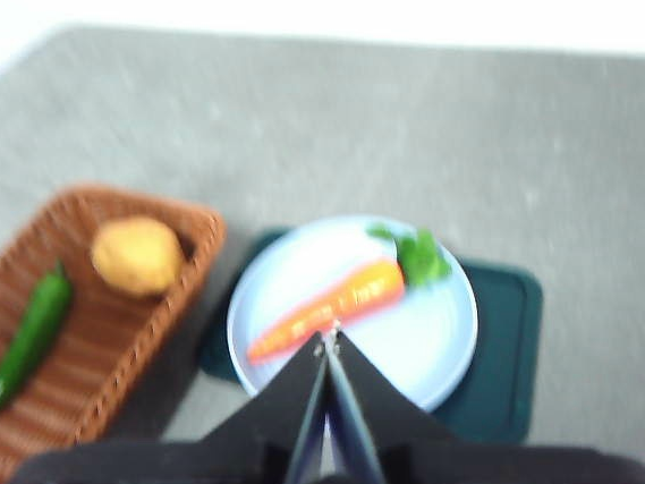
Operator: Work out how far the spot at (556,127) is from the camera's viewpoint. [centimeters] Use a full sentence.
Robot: In camera coordinates, the spot at (556,127) has a depth of 55.9 centimeters.
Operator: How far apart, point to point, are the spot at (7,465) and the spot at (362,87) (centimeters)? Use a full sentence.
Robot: The direct distance between the spot at (7,465) and the spot at (362,87) works out to 54.3 centimeters.
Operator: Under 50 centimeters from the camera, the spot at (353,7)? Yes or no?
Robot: No.
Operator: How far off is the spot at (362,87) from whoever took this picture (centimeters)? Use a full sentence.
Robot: In camera coordinates, the spot at (362,87) has a depth of 66.2 centimeters.
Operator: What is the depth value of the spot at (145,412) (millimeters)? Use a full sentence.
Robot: The depth of the spot at (145,412) is 406 millimeters.
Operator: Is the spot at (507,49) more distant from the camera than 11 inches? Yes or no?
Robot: Yes.
